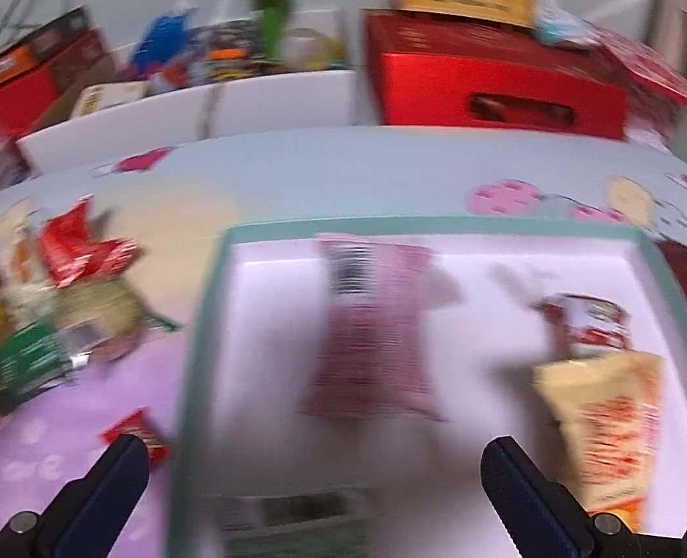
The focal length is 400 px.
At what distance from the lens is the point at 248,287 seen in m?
0.239

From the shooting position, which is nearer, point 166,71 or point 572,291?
point 572,291

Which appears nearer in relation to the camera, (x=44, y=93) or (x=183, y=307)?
(x=183, y=307)

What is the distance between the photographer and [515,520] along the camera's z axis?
0.254ft

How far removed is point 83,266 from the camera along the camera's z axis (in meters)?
0.225

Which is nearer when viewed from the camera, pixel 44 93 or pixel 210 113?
pixel 210 113

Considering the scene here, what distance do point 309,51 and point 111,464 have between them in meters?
0.459

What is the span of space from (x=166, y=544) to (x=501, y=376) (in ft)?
0.597

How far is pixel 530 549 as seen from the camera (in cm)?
6.8

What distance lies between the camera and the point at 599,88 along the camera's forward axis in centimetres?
38.7

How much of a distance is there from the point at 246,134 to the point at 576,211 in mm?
325

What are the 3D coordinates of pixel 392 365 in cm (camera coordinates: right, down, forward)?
(2.1, 3.7, 16.8)

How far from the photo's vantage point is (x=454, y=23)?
48.3 cm

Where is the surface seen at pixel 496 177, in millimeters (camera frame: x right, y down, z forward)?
(127, -85, 309)

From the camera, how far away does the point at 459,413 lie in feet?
0.608

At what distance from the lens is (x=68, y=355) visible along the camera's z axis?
0.169 meters

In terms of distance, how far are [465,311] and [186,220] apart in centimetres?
20.7

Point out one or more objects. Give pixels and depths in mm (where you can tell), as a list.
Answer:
- grey-green packet (298, 557): 122 mm
- beige-and-orange snack bag (607, 434): 117 mm
- pink plastic snack packet (373, 336): 173 mm
- small red wrapped sweet (138, 428)
- red-and-brown packet (594, 317): 187 mm
